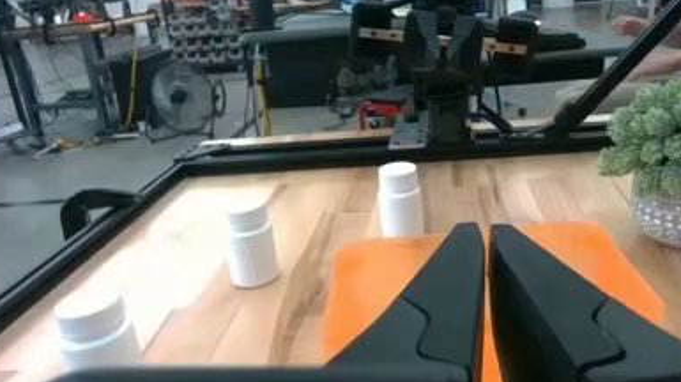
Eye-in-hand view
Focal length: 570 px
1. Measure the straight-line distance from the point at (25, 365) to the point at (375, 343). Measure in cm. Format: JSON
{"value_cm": 41.7}
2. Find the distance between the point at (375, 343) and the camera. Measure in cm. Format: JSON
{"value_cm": 6.4}
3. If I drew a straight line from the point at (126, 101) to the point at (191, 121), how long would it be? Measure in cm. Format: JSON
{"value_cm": 42.7}
